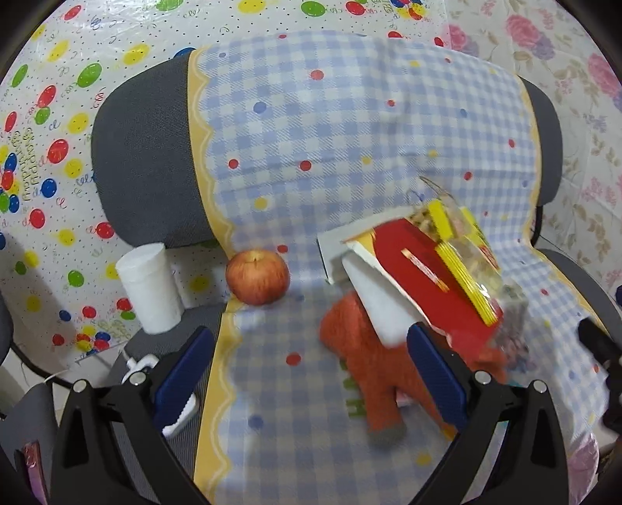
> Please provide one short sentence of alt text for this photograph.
A robotic gripper is positioned above a cloth-draped grey chair holding an apple, a white cylinder and a pile of assorted items.
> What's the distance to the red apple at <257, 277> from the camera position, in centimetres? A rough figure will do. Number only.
28
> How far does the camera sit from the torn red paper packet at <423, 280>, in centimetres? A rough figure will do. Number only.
18
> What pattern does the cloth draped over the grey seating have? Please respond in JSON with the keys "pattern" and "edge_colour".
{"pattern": "blue and white checks with scattered coloured dots", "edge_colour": "yellow"}
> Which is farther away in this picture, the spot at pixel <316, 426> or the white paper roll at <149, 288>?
white paper roll at <149, 288>
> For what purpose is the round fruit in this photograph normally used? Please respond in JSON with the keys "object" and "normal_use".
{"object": "apple", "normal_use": "eating"}
